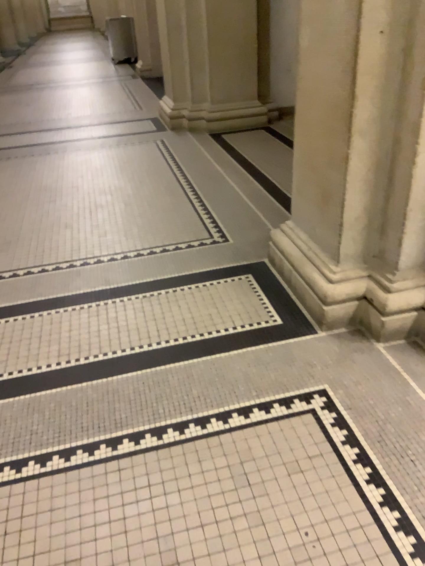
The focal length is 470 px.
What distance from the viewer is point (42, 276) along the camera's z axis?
8.95 feet

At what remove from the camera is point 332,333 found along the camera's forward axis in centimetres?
212

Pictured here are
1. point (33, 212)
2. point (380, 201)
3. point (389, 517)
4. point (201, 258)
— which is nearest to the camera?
point (389, 517)

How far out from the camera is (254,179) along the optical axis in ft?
12.8

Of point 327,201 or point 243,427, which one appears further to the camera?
point 327,201

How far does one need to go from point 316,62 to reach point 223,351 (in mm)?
1266

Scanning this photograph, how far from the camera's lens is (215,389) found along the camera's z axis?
73.4 inches

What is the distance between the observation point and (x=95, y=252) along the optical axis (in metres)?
2.96

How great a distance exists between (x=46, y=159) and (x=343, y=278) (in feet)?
12.1

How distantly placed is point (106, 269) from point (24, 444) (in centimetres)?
125

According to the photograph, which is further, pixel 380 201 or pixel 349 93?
pixel 380 201

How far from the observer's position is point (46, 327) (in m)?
2.29

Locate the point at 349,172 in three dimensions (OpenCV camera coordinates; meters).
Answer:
(0.54, -0.41, 1.87)

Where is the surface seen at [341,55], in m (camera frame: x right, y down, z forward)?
(0.49, -0.83, 1.78)

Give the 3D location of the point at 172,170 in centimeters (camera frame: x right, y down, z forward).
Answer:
(-35, -95, 422)

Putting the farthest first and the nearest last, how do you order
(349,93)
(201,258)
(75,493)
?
(201,258) → (349,93) → (75,493)

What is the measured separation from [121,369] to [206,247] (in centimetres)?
114

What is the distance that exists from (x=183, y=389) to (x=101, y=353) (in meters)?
0.44

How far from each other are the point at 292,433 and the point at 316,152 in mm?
1182

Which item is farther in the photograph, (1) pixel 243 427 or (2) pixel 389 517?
(1) pixel 243 427

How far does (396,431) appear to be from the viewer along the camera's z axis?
1.63 meters

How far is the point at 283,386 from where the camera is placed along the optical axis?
1852 millimetres

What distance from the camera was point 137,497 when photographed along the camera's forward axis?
147cm
